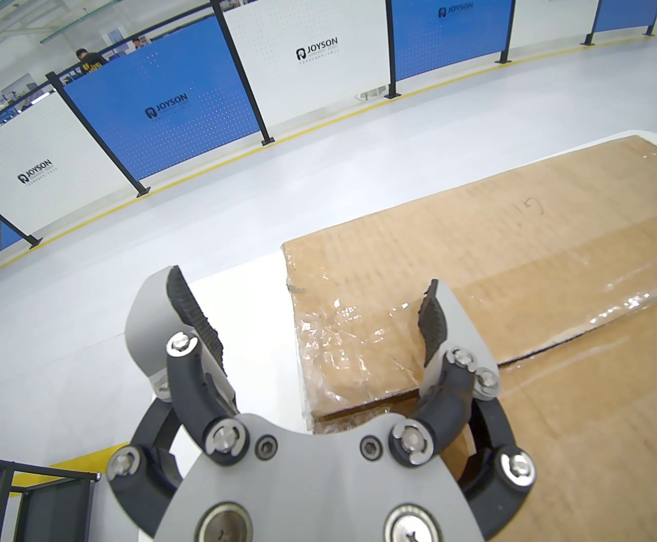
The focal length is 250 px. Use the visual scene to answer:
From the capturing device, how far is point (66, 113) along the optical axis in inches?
74.50

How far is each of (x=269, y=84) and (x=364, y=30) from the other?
1008mm

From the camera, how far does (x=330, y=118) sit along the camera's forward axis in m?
2.571

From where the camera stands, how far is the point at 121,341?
1.282m

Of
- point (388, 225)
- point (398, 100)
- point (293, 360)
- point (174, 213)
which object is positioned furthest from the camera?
point (398, 100)

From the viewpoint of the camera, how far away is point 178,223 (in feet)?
6.269

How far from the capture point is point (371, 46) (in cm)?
224.0

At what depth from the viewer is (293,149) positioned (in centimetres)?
228.1

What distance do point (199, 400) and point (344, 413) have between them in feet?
0.167

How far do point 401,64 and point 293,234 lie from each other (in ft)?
7.695

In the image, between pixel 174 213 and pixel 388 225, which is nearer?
pixel 388 225

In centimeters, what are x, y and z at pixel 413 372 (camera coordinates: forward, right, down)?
(9.4, 3.6, 3.7)

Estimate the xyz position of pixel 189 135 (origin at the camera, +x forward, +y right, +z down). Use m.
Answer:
(2.315, -1.261, -1.378)

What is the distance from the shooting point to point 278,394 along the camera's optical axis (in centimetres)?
26.7

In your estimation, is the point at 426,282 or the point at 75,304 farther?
the point at 75,304

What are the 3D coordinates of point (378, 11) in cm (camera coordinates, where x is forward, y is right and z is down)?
(205.1, 53.5, -240.2)

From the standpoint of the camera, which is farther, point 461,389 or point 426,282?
point 426,282

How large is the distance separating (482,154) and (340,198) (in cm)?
99.9

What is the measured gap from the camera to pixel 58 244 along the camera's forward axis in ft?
7.404

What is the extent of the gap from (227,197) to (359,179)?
3.495ft

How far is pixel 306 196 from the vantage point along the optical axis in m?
1.733

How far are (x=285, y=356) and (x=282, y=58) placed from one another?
109.15 inches

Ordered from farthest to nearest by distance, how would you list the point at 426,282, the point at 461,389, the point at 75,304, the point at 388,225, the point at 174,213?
the point at 174,213
the point at 75,304
the point at 388,225
the point at 426,282
the point at 461,389
